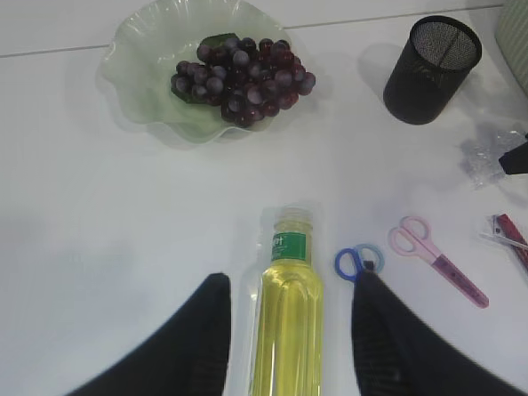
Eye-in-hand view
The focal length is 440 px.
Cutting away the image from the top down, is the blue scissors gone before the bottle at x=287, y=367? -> yes
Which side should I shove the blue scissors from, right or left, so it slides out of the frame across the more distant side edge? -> right
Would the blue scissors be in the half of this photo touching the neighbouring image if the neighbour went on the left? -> no
